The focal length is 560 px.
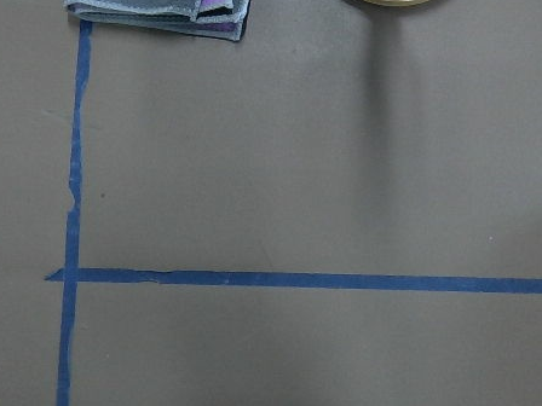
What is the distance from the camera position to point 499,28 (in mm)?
396

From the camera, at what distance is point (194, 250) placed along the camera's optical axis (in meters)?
0.401

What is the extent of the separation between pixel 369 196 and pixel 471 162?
75 millimetres

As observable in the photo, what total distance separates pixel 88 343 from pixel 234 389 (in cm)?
10.8

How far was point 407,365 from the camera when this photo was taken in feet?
1.272

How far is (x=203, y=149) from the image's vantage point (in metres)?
0.405

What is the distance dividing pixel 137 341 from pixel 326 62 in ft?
0.791

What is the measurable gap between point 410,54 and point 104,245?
0.260m

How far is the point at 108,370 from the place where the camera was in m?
0.400

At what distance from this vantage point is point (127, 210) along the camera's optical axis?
40.5 cm

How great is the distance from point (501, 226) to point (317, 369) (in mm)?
162

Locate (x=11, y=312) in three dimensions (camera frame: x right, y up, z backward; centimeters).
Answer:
(-18.7, -7.9, -40.7)

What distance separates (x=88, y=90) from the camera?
1.353 ft

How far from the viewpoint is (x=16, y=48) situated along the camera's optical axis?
41.8cm

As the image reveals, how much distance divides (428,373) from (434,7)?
25.9 centimetres

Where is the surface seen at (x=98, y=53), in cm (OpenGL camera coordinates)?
(-12.8, 11.1, -41.3)

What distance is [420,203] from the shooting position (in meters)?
0.393

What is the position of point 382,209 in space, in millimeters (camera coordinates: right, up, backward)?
(79, -5, -394)
